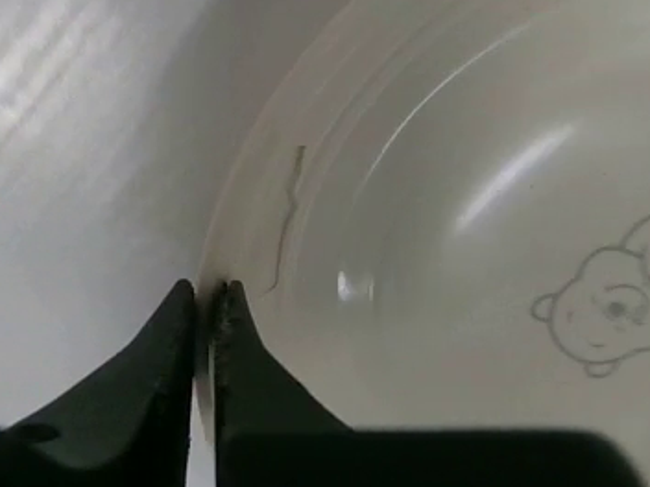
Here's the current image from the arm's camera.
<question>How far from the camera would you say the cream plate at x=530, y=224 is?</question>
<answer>15.7 cm</answer>
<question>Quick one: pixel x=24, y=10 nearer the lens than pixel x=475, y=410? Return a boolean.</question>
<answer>true</answer>
